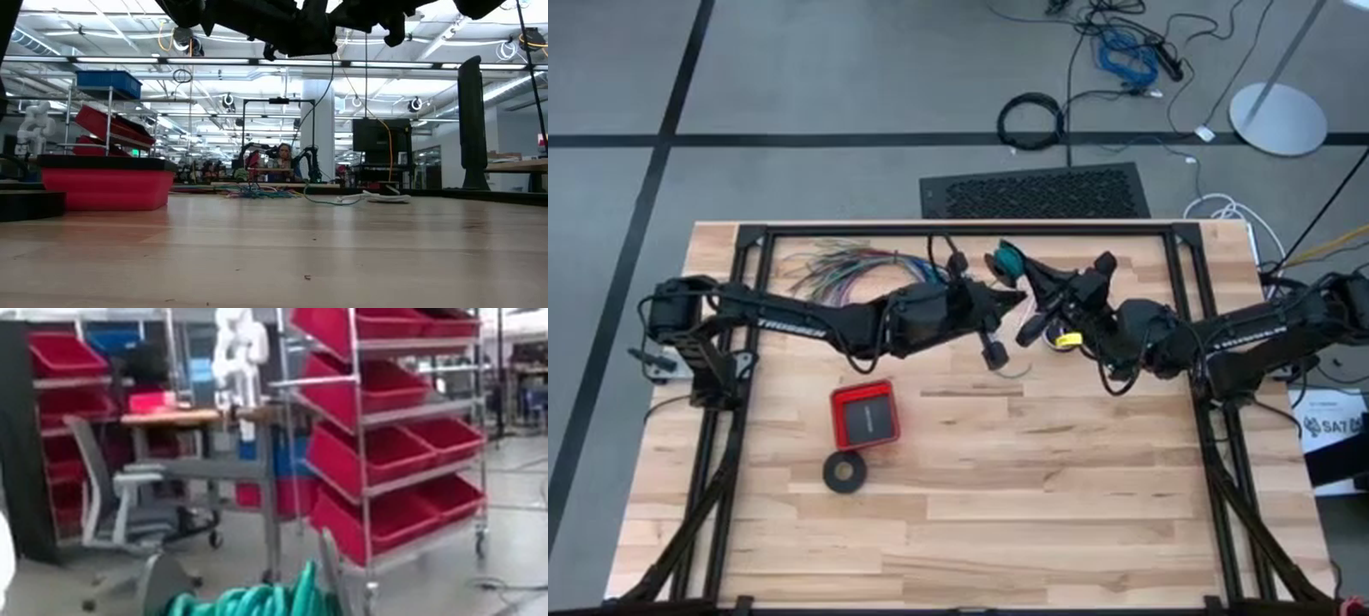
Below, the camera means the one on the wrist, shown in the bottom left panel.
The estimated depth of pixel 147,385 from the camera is 4.7 metres.
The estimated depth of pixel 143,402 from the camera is 4.3 metres.
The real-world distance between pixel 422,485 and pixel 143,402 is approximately 1.8 metres.
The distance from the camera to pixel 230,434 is 3.9 metres.
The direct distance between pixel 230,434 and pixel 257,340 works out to 0.7 metres.
